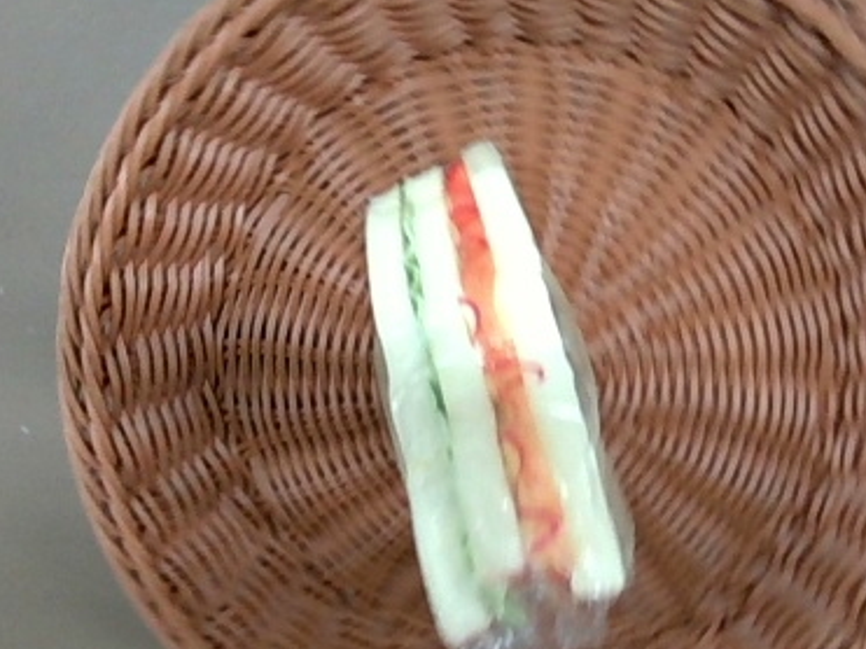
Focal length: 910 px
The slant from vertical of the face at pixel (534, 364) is 53°.
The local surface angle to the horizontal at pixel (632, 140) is 6°.
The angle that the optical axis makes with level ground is 82°.
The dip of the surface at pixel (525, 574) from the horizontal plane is 24°.
